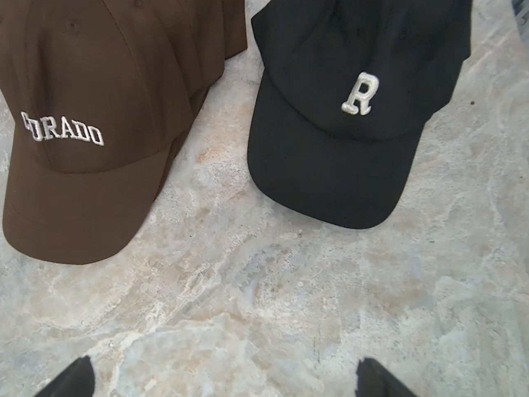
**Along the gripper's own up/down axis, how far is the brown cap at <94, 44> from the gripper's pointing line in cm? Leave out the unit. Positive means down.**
-10.1

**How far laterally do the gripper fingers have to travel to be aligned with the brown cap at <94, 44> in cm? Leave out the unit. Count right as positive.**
-9.7

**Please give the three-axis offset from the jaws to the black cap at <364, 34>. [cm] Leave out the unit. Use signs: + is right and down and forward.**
+11.4, -11.1, +21.6

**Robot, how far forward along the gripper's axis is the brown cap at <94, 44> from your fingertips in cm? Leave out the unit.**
16.3

